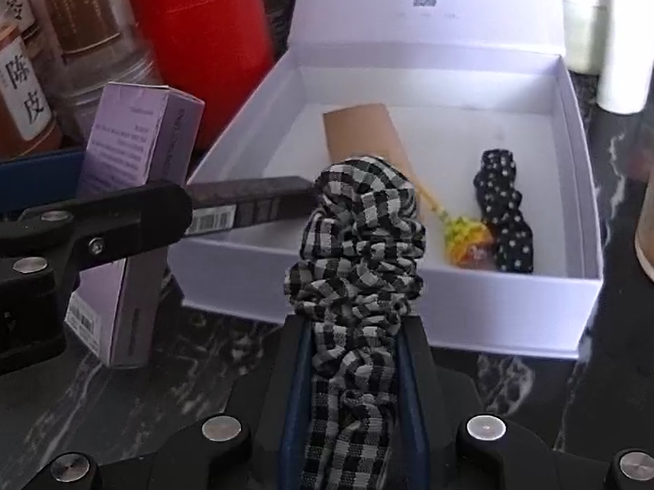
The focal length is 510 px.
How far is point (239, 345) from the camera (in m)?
0.26
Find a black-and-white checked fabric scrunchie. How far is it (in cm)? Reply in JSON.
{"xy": [356, 261], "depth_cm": 11.9}
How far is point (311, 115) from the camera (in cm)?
42.2
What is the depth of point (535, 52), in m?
0.35
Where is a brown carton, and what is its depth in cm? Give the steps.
Location: (365, 134)
Opposite edges: (329, 154), (400, 141)
Apparent size = √((400 − 329)² + (154 − 141)²) = 72 px
True size ≈ 4.6 cm
Distance = focal length × true size ÷ apparent size = 510 × 4.6 ÷ 72 = 32.6 cm
